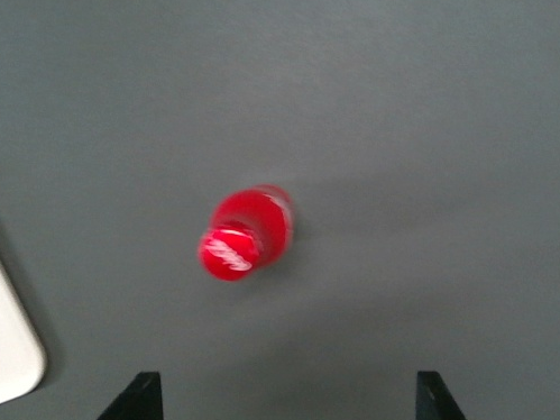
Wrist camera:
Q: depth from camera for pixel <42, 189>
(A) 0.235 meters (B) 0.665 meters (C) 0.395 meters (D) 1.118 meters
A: (C) 0.395 meters
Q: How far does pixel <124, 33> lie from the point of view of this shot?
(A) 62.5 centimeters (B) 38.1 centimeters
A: (B) 38.1 centimeters
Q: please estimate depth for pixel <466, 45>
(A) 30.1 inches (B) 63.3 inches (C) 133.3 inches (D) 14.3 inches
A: (D) 14.3 inches
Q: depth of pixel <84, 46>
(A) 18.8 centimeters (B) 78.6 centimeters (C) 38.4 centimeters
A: (C) 38.4 centimeters
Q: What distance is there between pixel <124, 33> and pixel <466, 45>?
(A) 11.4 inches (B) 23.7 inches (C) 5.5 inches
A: (A) 11.4 inches
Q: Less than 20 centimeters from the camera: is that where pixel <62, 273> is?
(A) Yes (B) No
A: (B) No
